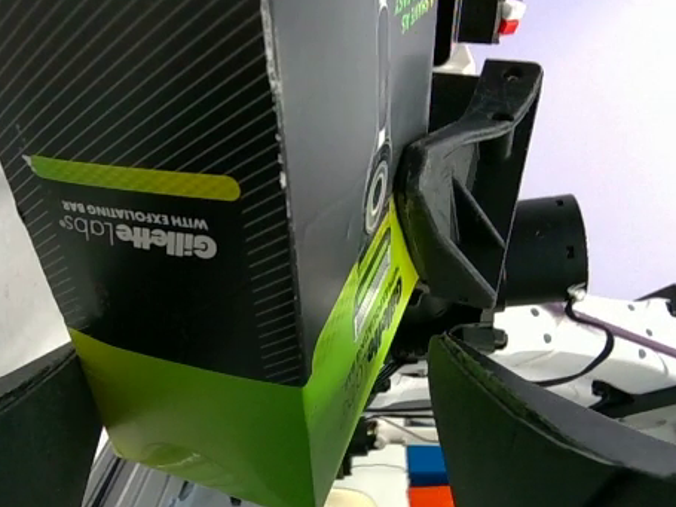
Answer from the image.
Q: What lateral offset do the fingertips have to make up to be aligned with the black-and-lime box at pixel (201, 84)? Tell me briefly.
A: 0.007 m left, roughly.
